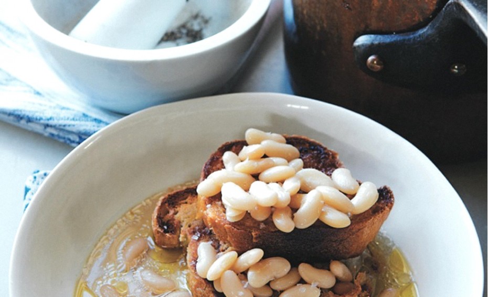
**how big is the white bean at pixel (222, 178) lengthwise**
0.021m.

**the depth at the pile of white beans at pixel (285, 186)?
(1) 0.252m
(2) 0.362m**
2

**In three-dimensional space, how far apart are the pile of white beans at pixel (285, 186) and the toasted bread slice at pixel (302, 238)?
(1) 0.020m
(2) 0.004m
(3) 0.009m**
1

